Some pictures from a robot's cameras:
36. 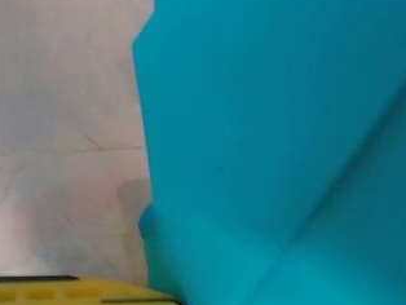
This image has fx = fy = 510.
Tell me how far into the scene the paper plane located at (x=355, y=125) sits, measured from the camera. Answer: 9.2 cm
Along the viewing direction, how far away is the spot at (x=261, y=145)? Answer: 10.7 cm
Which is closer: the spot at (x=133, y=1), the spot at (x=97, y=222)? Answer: The spot at (x=133, y=1)
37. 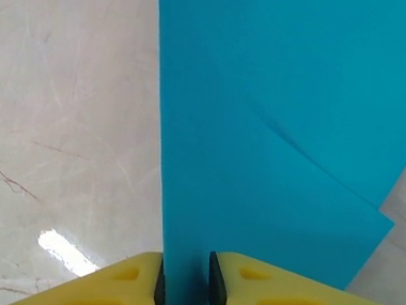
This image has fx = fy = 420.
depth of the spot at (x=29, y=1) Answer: 15.3 cm
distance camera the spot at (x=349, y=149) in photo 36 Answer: 9.5 cm
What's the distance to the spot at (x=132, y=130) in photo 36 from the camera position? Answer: 13.7 cm
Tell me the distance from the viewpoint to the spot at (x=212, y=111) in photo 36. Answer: 11.4 cm
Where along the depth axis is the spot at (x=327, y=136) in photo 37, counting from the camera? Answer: 11.8 cm
